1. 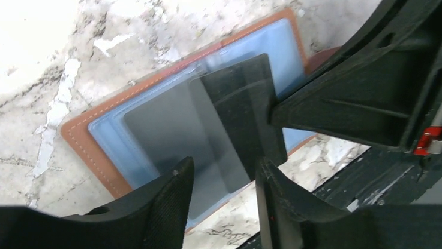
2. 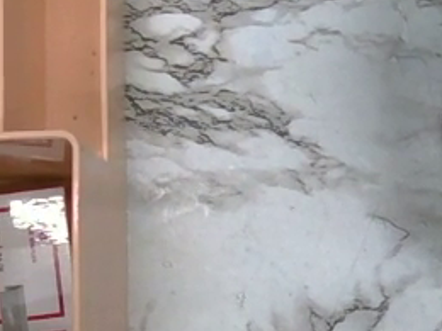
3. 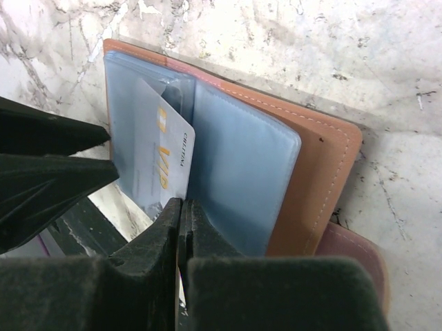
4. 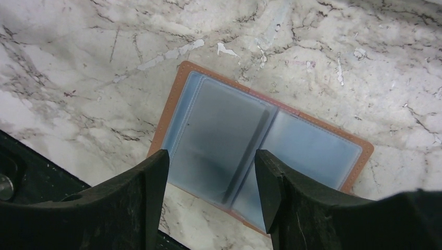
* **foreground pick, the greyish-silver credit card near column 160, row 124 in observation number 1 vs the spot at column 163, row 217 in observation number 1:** The spot at column 163, row 217 in observation number 1.
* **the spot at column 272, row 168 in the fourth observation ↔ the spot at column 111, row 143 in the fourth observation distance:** 167 mm.
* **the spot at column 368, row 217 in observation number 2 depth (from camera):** 286 mm.
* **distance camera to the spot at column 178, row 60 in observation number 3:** 153 mm.
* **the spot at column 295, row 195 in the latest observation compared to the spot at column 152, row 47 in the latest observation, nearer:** The spot at column 295, row 195 in the latest observation.
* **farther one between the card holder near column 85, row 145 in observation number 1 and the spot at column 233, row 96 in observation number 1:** The spot at column 233, row 96 in observation number 1.
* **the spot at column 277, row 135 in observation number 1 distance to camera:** 187 mm.
